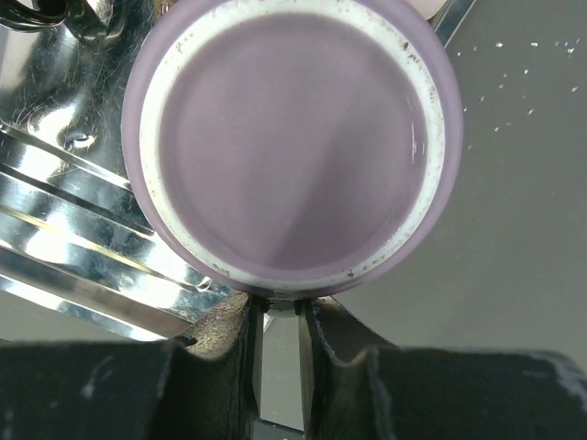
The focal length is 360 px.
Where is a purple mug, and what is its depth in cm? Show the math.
Position in the image: (293, 147)
Edges: (123, 149), (460, 149)
Size in pixels = 460 - 123 = 337 px
True size ≈ 8.0 cm
Depth = focal length · true size / size in pixels = 360 · 8.0 / 337 = 8.5 cm
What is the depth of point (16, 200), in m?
0.19
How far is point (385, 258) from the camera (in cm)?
9.1
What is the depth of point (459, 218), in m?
0.20
